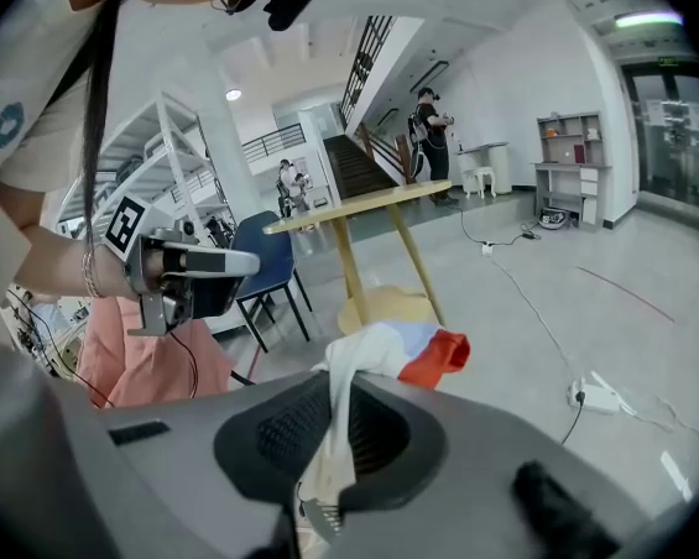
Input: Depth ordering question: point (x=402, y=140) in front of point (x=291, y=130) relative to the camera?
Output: Yes.
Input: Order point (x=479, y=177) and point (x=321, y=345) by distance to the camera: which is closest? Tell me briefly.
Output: Of point (x=479, y=177) and point (x=321, y=345), the shallower in depth is point (x=321, y=345).
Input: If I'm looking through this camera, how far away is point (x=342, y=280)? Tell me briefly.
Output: From the lens, point (x=342, y=280) is about 6.0 feet away.
